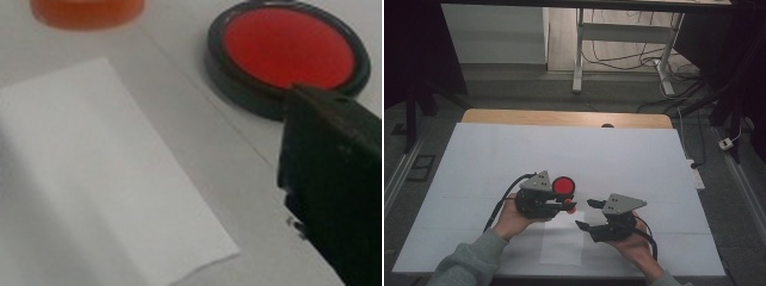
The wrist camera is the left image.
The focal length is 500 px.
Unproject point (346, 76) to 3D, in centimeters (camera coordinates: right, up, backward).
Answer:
(6.2, 2.8, -21.7)

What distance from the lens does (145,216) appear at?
176 millimetres

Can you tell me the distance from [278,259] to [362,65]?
95mm

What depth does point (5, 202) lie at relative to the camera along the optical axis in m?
0.170

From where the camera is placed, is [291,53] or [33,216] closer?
[33,216]

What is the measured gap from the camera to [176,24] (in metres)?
0.244

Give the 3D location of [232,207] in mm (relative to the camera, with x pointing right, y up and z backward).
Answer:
(13, -22, -184)

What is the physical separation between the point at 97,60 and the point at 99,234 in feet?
0.282

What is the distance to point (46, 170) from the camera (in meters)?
0.181

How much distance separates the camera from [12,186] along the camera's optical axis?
0.174 m

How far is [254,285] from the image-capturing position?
16.8cm

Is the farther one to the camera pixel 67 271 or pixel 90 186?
pixel 90 186

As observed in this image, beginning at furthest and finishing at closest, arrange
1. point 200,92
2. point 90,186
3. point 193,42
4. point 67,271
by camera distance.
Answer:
point 193,42
point 200,92
point 90,186
point 67,271

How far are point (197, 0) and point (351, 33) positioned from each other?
75 mm

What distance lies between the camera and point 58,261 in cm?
16.1

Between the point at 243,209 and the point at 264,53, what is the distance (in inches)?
2.85

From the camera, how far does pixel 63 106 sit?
0.660ft

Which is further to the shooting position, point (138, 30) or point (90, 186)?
point (138, 30)

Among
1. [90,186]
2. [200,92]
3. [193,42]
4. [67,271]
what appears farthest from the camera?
[193,42]

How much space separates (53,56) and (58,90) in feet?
0.071

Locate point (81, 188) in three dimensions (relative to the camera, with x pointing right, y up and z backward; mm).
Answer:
(-40, -17, -178)

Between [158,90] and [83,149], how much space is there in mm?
45

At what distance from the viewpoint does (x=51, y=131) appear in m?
0.192
